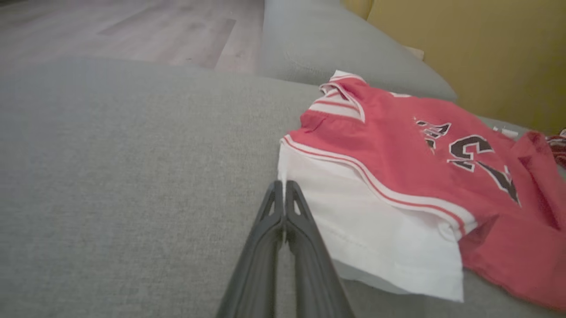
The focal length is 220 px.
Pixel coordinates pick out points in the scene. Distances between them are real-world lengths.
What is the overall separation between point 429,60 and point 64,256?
1076mm

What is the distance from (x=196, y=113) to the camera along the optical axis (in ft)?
0.738

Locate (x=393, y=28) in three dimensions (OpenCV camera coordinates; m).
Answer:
(0.557, -0.711, 1.064)

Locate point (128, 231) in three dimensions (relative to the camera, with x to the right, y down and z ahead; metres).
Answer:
(-0.095, 0.039, 0.130)

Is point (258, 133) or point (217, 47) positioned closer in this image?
point (258, 133)

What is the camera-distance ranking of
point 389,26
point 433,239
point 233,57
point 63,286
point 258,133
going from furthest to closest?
1. point 233,57
2. point 389,26
3. point 258,133
4. point 433,239
5. point 63,286

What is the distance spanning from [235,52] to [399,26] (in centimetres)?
94.6

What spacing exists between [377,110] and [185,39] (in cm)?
153.2

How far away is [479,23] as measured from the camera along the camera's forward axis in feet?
2.052

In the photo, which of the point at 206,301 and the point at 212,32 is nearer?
the point at 206,301

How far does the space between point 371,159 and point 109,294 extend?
204mm

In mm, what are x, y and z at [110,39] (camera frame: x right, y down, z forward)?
(-983, -742, 1184)

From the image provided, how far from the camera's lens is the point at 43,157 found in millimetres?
156

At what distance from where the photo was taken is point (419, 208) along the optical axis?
0.484 ft

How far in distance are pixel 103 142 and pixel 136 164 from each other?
4.1 cm

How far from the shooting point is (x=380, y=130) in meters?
0.228

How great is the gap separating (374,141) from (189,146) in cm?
17.3

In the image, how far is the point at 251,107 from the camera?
252mm

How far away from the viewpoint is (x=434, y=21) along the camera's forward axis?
804 millimetres

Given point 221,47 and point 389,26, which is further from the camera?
point 221,47

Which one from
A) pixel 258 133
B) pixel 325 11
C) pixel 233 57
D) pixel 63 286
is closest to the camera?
pixel 63 286

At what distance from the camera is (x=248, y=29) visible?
71.40 inches

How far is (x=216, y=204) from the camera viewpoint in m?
0.154
